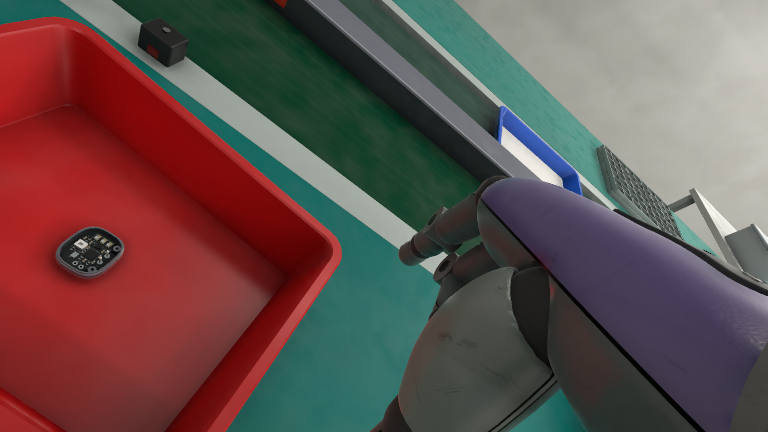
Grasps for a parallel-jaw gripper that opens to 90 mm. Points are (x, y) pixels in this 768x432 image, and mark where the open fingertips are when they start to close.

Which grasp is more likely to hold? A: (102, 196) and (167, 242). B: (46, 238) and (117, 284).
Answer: B

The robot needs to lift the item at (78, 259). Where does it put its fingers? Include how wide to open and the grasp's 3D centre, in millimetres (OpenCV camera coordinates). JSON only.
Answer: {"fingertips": [[53, 229], [126, 280]], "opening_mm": 49, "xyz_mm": [-175, 24, 224]}

